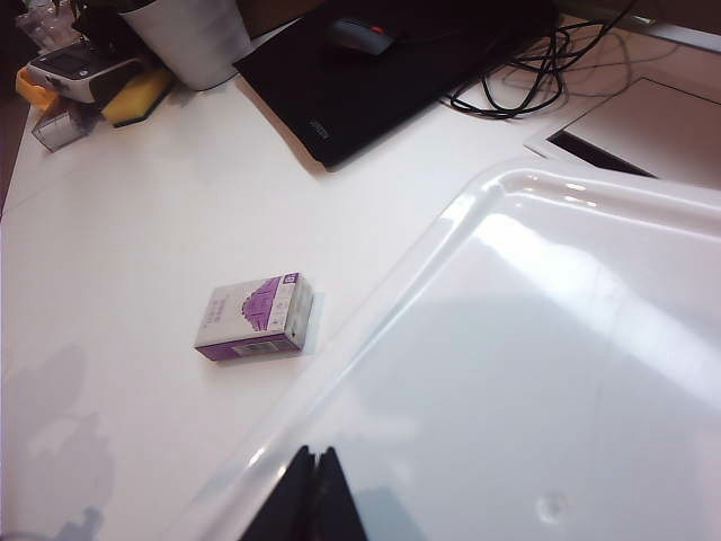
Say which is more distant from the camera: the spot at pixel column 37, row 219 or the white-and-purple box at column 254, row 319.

spot at pixel column 37, row 219

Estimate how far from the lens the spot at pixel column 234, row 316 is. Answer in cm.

36.2

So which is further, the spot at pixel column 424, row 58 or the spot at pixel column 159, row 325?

spot at pixel column 424, row 58

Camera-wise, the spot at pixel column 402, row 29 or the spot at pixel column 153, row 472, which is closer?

spot at pixel column 153, row 472

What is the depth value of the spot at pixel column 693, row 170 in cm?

33.0

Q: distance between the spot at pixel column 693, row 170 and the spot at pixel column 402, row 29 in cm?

36.1

